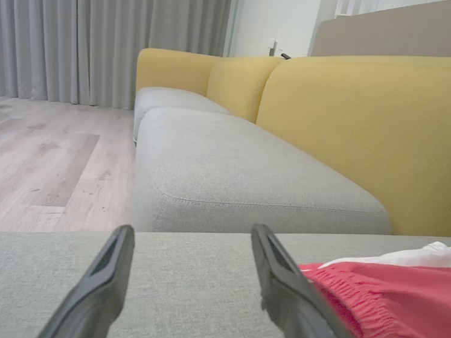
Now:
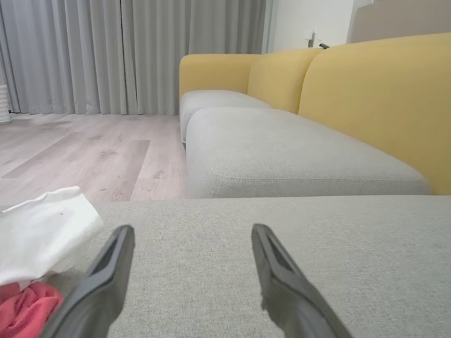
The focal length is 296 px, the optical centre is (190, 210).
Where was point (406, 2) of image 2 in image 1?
[369, 21]
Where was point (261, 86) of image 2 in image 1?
[220, 90]
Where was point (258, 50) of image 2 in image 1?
[220, 52]
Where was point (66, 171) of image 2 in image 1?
out of view
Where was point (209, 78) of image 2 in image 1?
[168, 75]
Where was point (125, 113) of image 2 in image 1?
[76, 102]
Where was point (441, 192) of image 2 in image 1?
[400, 225]
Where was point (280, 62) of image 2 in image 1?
[241, 67]
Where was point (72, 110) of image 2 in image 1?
[15, 94]
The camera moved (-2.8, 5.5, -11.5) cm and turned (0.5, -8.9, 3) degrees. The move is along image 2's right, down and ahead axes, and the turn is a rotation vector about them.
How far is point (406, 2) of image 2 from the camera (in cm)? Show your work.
Same point in image 1: (369, 21)
Lens distortion: too large to triangulate
Estimated depth ≈ 122.3 cm
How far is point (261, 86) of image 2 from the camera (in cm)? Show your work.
Same point in image 1: (220, 90)
Lens distortion: small
Without the rotation = (220, 90) rotated by (-0.5, 8.9, -3) degrees = (261, 87)
Parallax in y = 87 − 86 = 1 px, too small to triangulate
Estimated depth ≈ 222.6 cm
